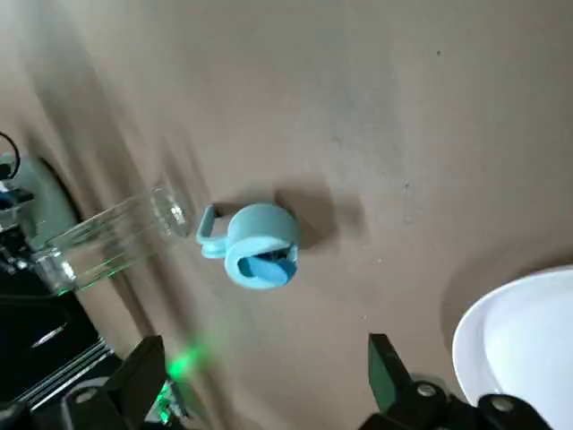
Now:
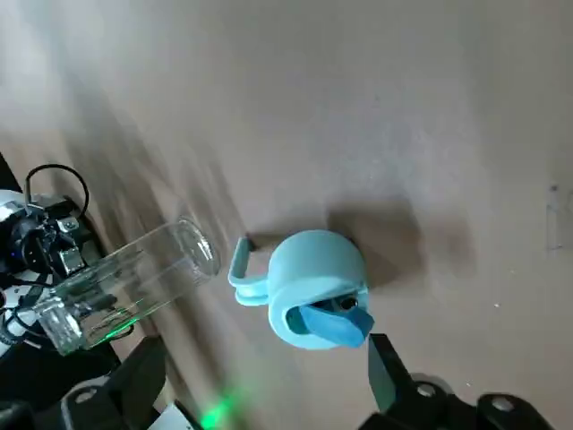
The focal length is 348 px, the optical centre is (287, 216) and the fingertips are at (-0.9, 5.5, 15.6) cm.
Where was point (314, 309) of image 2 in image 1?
[258, 259]
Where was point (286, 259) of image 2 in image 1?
[240, 223]
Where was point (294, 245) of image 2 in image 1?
[247, 213]
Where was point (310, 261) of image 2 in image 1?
[258, 224]
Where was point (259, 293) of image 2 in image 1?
[219, 248]
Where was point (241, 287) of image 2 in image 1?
[206, 244]
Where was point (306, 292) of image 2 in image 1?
[252, 247]
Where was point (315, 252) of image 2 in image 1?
[262, 218]
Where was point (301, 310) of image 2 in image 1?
[248, 259]
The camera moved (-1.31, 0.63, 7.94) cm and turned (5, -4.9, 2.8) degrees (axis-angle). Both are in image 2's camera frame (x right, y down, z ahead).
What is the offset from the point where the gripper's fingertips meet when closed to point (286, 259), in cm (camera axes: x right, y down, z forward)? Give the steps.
Same point in image 1: (240, 223)
Lens distortion: small
With the camera's turn undone = (240, 223) rotated by (-5, 4.9, -2.8) degrees = (271, 255)
Disparity in x = 271 − 286 = -15 px
Pixels from centre = 271 − 287 = -16 px
Depth = (focal length × move right − pixels from centre × move ahead) / disparity = (348 × (-1.31) − (-16) × 7.94) / (-15) = (-455.88 − (-127.04)) / (-15) = -328.84 / (-15) = 21.9 cm
Right of the camera = (x − centre x) × depth / focal length = (286 − 287) × 21.9 / 348 = -0.1 cm
Down from the camera = (y − centre y) × depth / focal length = (259 − 216) × 21.9 / 348 = 2.7 cm
From the fingertips = (right, down, depth) − fingertips = (-0.1, 2.7, 21.9) − (-0.9, 5.5, 15.6) = (0.8, -2.8, 6.3) cm
If I closed now, would that point be between the fingertips? no
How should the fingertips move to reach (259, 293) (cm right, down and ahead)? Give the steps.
Same point in image 1: (219, 248)
Lens distortion: small
With the camera's turn undone = (219, 248) rotated by (-5, 4.9, -2.8) degrees = (251, 281)
Disparity in y = 281 − 293 = -12 px
Pixels from centre = 281 − 216 = 65 px
Depth = (focal length × move down − pixels from centre × move ahead) / disparity = (348 × 0.63 − 65 × 7.94) / (-12) = (219.24 − 516.1) / (-12) = -296.86 / (-12) = 24.7 cm
Right of the camera = (x − centre x) × depth / focal length = (259 − 287) × 24.7 / 348 = -2.0 cm
Down from the camera = (y − centre y) × depth / focal length = (293 − 216) × 24.7 / 348 = 5.5 cm
From the fingertips = (right, down, depth) − fingertips = (-2.0, 5.5, 24.7) − (-0.9, 5.5, 15.6) = (-1.1, 0.0, 9.1) cm
If I closed now, would that point be between the fingertips? no
